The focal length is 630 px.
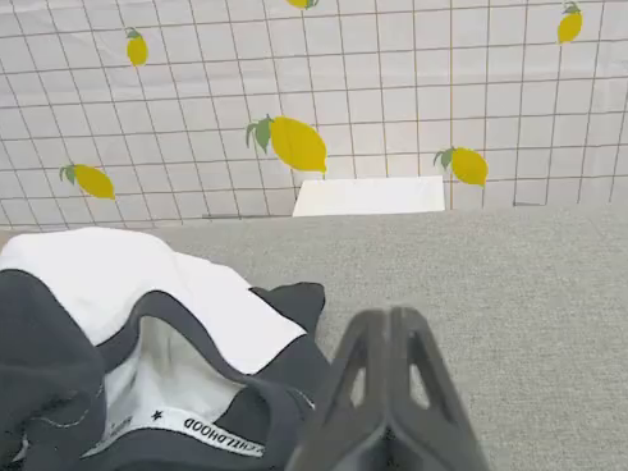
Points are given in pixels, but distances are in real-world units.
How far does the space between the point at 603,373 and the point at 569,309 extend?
52 millimetres

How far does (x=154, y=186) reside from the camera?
1.059m

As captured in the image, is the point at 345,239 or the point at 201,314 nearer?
the point at 201,314

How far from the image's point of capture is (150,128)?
1.005 meters

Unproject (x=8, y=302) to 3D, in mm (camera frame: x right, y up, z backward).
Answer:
(-115, -25, -245)

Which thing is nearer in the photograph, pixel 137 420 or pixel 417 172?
pixel 137 420

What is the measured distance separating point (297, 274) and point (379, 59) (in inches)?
22.27

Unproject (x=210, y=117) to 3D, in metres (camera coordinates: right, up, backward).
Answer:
(-0.155, 0.179, -0.982)

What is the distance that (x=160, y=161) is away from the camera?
1.033 m

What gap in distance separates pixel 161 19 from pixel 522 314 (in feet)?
2.428

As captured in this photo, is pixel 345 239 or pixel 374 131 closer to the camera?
pixel 345 239

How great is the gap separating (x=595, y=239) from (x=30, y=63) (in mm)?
865

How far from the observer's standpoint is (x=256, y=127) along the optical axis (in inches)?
38.52

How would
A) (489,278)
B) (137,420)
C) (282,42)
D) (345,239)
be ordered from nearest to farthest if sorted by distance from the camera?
(137,420), (489,278), (345,239), (282,42)

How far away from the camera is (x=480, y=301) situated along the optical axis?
0.356 metres

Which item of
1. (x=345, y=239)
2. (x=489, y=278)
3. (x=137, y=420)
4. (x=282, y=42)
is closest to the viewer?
(x=137, y=420)

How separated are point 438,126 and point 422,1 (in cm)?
17.6

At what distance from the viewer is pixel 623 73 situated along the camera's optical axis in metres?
0.859

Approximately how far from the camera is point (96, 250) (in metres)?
0.292

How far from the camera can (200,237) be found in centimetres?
48.3

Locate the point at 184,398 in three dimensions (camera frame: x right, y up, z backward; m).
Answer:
(-0.053, -0.067, -0.260)

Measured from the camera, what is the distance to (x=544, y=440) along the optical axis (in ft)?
0.865

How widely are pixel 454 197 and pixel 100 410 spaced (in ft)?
2.679
